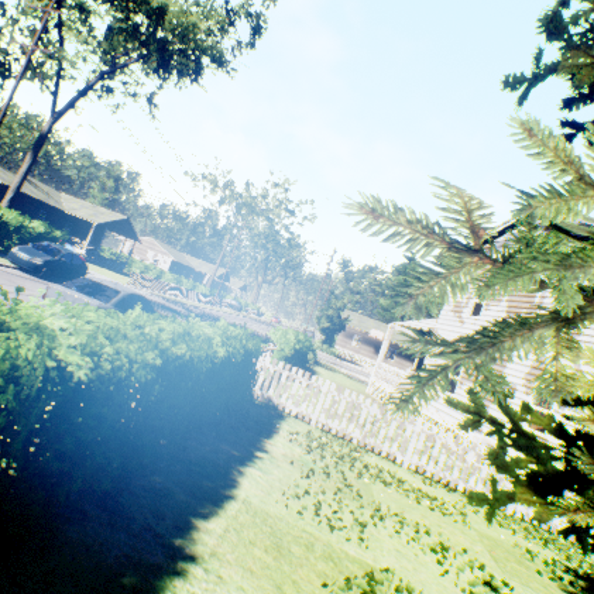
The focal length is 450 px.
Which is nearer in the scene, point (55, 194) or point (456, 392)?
point (456, 392)

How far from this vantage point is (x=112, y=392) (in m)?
4.23

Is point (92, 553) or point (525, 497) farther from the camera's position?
point (525, 497)

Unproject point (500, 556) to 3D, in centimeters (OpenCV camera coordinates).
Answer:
(343, 444, 895)

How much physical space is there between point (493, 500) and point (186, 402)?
12.6 ft

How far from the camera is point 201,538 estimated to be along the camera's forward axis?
5067mm

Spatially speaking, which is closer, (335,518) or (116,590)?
(116,590)

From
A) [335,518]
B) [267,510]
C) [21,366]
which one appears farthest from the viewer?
[335,518]

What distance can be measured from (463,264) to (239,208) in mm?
67640

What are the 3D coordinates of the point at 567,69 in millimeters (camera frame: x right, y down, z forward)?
(2802, -2406, 4924)

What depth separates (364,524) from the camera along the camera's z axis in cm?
745

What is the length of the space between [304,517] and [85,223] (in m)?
54.9

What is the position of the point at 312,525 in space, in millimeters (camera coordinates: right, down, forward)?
(155, 3100, 6675)

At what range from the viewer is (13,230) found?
2289 centimetres

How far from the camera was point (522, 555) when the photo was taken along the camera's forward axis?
9.62m

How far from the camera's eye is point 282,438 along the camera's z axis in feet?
34.3

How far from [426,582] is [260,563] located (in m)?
2.64

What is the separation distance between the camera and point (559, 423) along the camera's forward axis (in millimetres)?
5245

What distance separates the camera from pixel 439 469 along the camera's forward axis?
12552mm

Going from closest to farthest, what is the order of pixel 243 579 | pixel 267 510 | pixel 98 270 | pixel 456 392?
pixel 243 579
pixel 267 510
pixel 456 392
pixel 98 270

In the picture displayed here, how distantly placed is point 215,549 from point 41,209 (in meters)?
49.5

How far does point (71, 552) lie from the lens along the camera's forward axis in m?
3.91

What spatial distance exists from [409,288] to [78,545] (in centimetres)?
363
